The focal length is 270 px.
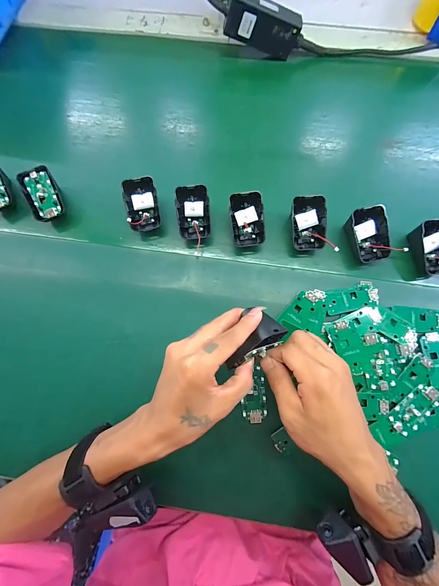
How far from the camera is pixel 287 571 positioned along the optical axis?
1.116 ft

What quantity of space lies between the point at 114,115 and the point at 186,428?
1.568 ft

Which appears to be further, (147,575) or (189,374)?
(147,575)

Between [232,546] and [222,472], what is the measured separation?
0.334 ft

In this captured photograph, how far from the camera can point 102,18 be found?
491 mm

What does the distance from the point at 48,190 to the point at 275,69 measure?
0.44m

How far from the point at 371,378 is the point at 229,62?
56.7 centimetres

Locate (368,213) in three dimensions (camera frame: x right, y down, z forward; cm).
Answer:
(19.2, -10.2, 34.1)

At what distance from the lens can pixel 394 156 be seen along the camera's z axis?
419 mm

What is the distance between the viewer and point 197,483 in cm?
30.7

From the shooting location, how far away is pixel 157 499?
292 mm

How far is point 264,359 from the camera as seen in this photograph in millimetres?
274

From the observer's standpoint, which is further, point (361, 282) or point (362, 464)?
point (361, 282)

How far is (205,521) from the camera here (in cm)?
34.6

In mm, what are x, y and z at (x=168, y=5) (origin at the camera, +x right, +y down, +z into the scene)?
(-93, -526, 488)

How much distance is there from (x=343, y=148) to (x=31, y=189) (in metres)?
0.49

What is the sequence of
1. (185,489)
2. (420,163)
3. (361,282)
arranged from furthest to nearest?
1. (420,163)
2. (361,282)
3. (185,489)

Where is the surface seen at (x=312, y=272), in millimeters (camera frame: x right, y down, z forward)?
(124, -27, 353)

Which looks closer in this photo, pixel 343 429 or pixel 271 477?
pixel 343 429

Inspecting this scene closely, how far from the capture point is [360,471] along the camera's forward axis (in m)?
0.22

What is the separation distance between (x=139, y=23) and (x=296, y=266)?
0.53 m

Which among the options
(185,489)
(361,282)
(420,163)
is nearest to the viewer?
(185,489)

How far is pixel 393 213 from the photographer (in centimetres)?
39.5
